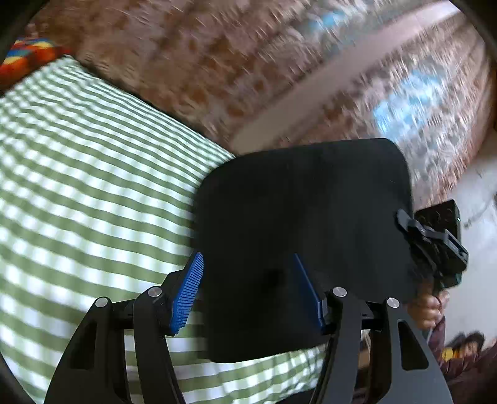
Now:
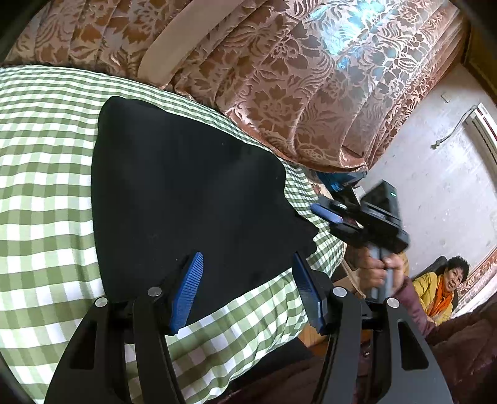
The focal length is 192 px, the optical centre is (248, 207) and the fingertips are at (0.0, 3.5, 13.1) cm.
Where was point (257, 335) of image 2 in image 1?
[283, 381]
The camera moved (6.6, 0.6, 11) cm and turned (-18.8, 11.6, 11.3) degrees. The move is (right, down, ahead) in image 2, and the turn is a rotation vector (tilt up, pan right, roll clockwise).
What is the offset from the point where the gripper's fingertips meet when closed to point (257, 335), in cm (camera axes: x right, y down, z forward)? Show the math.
Match in image 1: (283, 381)
Lens distortion: too large to triangulate
Depth: about 18.7 cm
Right of the camera: about 1.0 cm
Down from the camera: about 14.8 cm
From the fingertips = (right, down, depth) - fingertips = (1.0, 14.8, 18.7) - (0.0, 3.5, 13.1) = (1.0, 11.3, 5.6) cm
Between the fingers? no
